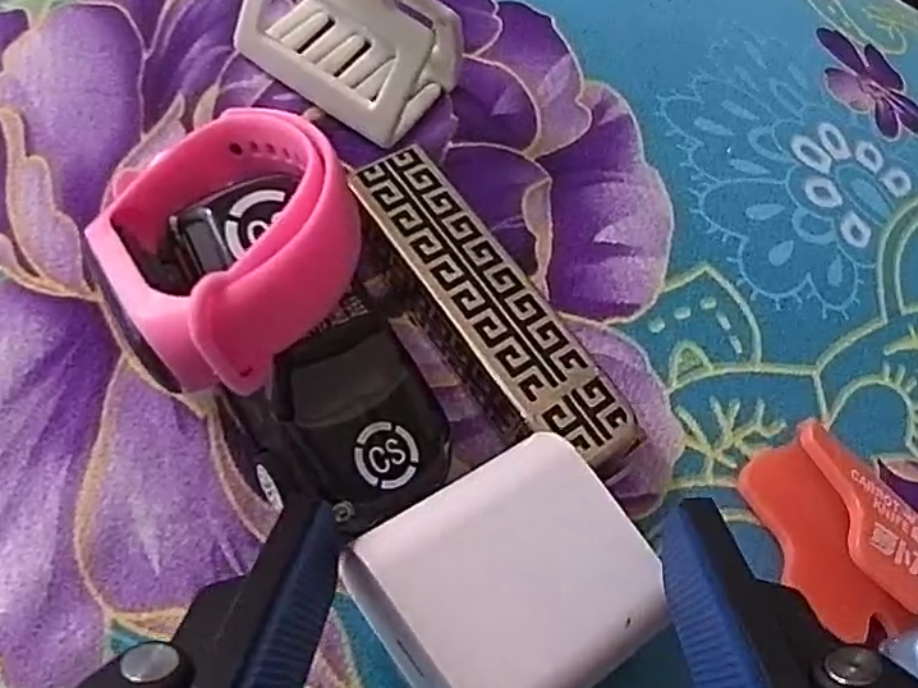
which direction does the white cube located at (510, 587) need to be dragged to reach the black toy car, right or left?
Answer: Left.
If the camera stays put, does the flowered cloth located at (863, 196) need to go right or left to end up horizontally centred?
Answer: Left.
Is the white cube located at (510, 587) positioned nearer to the camera than the flowered cloth located at (863, 196), or farther away from it? Answer with closer or farther.
Answer: Closer.
Answer right or left: where is the patterned bar relative to the cream hair clip in the photo?
Answer: Right.
is the white cube located at (510, 587) down or up from the cream hair clip in the photo? one word answer
Answer: Down.
Relative to the photo, should the flowered cloth located at (863, 196) be pushed down or up so it arrives at the black toy car?
Answer: Down.
Is the patterned bar too wide to go between the gripper's fingers at their full opening of 1.1 cm? Yes or no?
Answer: Yes.
